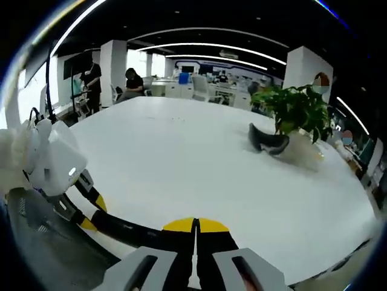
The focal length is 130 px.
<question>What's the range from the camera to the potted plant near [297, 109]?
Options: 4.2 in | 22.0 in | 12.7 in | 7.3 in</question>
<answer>12.7 in</answer>
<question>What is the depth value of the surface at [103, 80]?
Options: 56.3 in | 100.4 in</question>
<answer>100.4 in</answer>
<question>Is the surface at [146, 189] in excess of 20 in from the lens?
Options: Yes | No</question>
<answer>No</answer>
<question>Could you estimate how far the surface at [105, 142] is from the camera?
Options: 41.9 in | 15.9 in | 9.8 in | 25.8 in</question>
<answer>15.9 in</answer>
